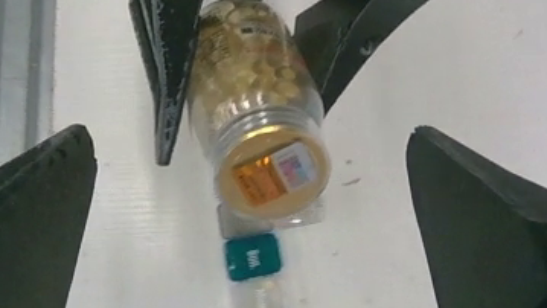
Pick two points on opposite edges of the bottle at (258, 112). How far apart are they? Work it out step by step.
Real size ≈ 4.7 cm
Endpoints: (192, 127), (320, 100)
Size in pixels = √((320 - 192)² + (127 - 100)²) = 131 px
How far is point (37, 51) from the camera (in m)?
0.47
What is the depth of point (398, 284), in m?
0.46
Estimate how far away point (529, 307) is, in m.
0.09
